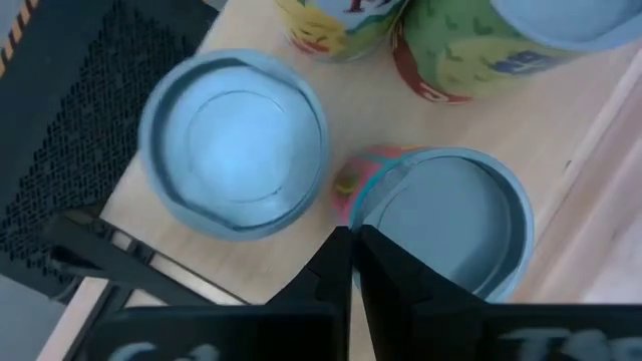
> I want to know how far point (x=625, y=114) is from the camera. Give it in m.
0.322 m
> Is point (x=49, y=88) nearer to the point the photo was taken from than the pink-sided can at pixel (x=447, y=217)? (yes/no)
no
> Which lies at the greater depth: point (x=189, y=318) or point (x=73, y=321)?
point (x=73, y=321)
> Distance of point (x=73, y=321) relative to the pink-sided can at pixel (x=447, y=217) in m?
0.353 m
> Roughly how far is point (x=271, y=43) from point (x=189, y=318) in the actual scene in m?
0.178 m
